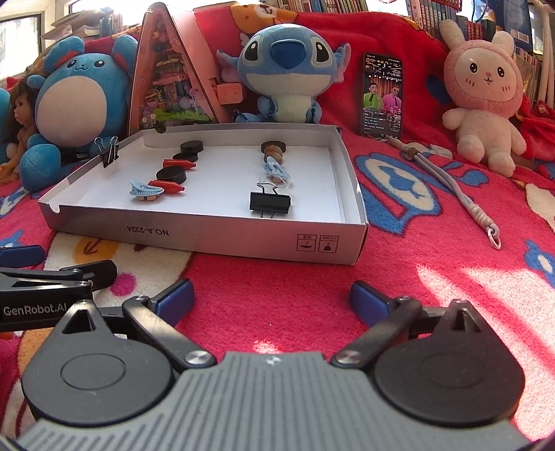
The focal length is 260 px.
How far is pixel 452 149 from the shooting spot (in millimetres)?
364

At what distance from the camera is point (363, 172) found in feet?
0.925

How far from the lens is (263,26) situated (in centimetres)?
35.6

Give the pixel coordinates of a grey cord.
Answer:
(447, 180)

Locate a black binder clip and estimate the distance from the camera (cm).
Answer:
(270,202), 21.5 cm

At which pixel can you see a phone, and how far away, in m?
[383,95], 0.389 m

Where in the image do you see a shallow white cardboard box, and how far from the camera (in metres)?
(208,236), 0.169 metres

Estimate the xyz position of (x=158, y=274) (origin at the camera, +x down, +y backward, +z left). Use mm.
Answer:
(37, -163, 79)

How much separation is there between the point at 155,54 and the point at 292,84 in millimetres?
222

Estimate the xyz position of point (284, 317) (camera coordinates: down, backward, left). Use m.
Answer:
(0.055, -0.140, -0.006)

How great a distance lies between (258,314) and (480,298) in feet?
0.509

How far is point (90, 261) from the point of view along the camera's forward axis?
168 millimetres

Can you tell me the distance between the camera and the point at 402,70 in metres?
0.367

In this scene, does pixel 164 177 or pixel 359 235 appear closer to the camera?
pixel 359 235

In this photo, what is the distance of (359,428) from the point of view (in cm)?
3.4

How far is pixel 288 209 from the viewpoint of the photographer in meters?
0.224

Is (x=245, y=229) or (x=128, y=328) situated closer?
(x=128, y=328)

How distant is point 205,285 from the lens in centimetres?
15.8

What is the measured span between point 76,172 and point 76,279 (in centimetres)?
18.9

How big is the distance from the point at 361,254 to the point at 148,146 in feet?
1.163

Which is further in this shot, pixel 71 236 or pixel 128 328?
pixel 71 236
